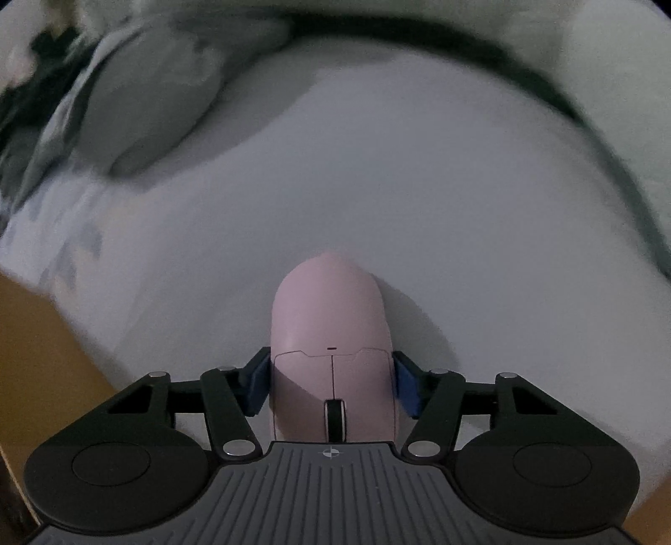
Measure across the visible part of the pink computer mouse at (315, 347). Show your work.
Real size ≈ 5.0 cm
Opposite edges: (271, 348), (392, 347)
Apparent size = √((392 − 271)² + (348 − 347)²) = 121 px
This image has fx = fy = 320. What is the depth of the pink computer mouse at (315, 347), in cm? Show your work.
Distance from the camera = focal length × real size ÷ apparent size = 320 × 5.0 ÷ 121 = 13.2 cm
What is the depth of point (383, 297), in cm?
17.7
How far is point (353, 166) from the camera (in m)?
0.223
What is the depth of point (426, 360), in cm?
15.8
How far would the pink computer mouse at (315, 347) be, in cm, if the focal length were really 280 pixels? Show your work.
Distance from the camera = focal length × real size ÷ apparent size = 280 × 5.0 ÷ 121 = 11.6 cm
